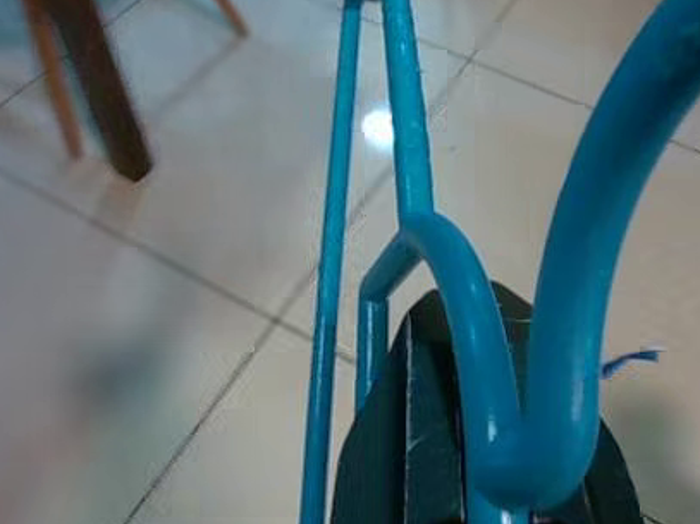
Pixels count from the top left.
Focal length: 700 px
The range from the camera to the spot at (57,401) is 0.83 metres.
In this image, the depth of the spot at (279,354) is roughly 0.84 metres.
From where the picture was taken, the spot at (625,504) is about 0.07 metres away.
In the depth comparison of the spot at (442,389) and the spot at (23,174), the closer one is the spot at (442,389).
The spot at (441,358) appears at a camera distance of 0.08 metres.
